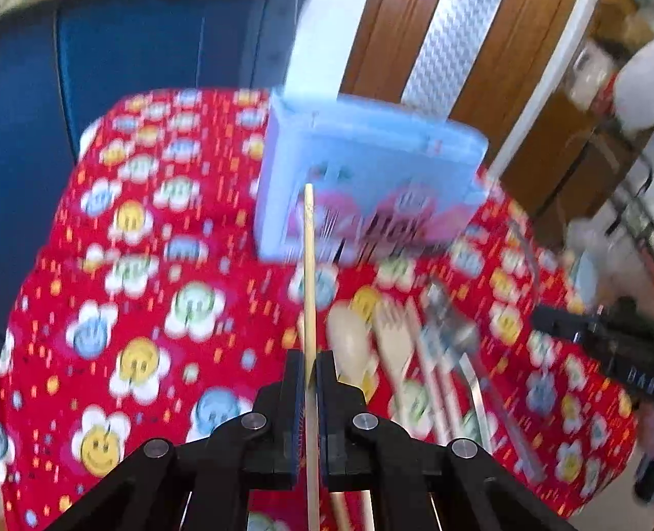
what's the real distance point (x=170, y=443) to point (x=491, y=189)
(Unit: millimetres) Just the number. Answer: 488
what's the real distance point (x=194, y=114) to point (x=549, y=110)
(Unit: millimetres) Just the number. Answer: 1392
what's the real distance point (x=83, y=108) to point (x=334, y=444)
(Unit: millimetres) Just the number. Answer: 733
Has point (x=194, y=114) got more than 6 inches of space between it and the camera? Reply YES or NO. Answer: YES
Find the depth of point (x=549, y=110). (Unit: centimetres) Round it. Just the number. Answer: 99
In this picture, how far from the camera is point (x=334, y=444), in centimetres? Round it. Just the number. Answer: 7
